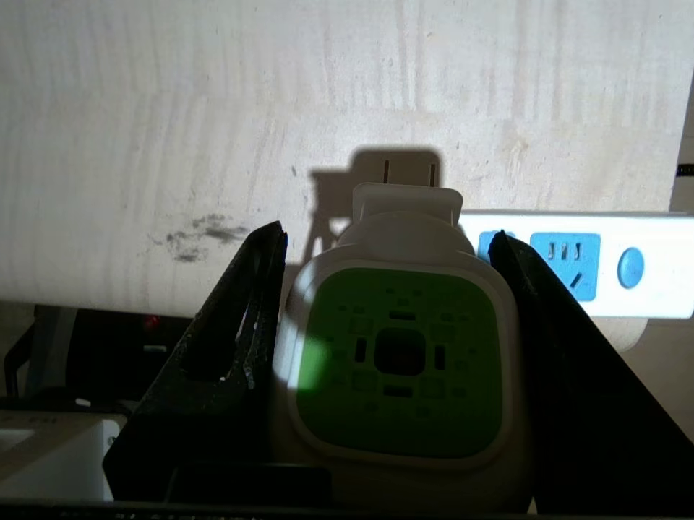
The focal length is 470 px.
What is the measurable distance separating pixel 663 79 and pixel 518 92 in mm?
74

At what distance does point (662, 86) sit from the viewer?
23.9cm

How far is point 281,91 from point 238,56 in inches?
1.17

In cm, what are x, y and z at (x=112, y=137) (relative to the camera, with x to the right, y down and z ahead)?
(-13.1, -6.8, 25.9)

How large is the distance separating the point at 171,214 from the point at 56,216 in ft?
0.22

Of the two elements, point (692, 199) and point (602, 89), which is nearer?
point (602, 89)

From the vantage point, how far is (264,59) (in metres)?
0.25

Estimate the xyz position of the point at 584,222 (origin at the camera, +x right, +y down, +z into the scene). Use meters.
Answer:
(0.116, -0.019, 0.227)

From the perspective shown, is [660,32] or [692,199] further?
[692,199]

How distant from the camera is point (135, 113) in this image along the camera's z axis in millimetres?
257

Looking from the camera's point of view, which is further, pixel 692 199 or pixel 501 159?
pixel 692 199

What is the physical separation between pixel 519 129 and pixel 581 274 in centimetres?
8.2

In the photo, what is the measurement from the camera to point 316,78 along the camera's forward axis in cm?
24.9

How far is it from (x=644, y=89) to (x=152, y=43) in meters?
0.26

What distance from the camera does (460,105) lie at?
24.8 cm

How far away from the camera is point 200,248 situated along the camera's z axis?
266 mm

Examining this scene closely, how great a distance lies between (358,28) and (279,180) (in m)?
0.09

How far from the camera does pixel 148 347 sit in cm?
85.8

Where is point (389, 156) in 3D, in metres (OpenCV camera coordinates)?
(0.023, -0.056, 0.253)

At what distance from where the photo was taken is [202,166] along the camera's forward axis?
0.26 meters

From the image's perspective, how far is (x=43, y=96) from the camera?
258mm
